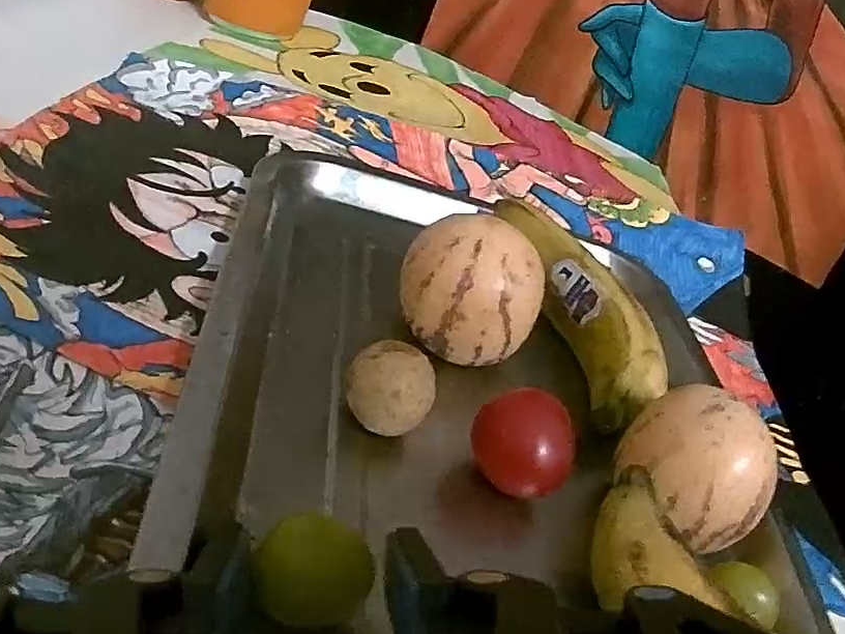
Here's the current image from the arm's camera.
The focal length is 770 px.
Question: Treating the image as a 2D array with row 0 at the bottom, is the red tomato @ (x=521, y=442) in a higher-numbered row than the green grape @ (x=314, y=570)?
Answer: Yes

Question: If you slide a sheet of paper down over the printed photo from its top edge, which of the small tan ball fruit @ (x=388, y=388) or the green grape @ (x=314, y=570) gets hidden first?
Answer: The small tan ball fruit

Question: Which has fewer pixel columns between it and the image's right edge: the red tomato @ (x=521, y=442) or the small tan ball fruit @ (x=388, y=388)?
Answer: The red tomato

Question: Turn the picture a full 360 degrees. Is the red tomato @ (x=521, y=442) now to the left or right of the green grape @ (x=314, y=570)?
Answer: Right

